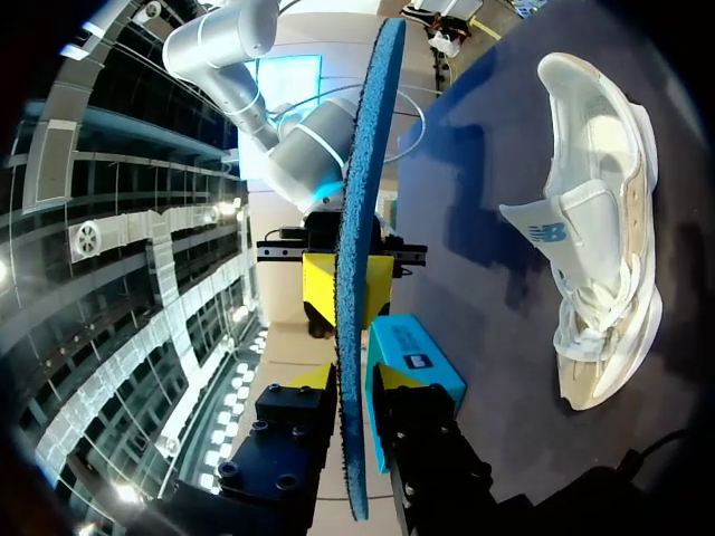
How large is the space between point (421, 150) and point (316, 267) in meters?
0.679

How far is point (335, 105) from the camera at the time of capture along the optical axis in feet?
0.872

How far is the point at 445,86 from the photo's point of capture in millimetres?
1631

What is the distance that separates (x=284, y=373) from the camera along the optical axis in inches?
93.89

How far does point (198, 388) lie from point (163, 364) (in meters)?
1.403

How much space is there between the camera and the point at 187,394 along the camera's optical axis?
14.592 feet

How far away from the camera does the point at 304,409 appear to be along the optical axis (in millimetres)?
71

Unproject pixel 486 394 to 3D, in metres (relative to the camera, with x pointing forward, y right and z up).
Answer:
(0.316, 0.221, -0.204)

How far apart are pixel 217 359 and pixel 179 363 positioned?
148.2 cm

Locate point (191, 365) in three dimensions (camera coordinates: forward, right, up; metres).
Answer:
(4.686, -4.230, -2.379)

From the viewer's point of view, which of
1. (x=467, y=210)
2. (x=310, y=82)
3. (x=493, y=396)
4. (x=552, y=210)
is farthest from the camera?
(x=310, y=82)

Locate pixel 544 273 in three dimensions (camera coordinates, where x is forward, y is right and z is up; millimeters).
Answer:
(224, 234, 1)

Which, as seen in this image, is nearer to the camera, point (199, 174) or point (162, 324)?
point (162, 324)

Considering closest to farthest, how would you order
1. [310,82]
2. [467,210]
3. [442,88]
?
1. [467,210]
2. [310,82]
3. [442,88]

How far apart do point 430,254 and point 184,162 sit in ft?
20.005

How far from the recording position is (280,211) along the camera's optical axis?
219.6 centimetres

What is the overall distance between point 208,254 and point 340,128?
655.9cm

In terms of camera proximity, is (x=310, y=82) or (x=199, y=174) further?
(x=199, y=174)

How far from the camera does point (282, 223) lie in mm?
2257

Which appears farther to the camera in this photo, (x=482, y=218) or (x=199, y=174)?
(x=199, y=174)

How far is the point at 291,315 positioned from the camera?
2.752m

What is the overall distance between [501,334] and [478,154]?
316mm

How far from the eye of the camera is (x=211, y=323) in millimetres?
5698
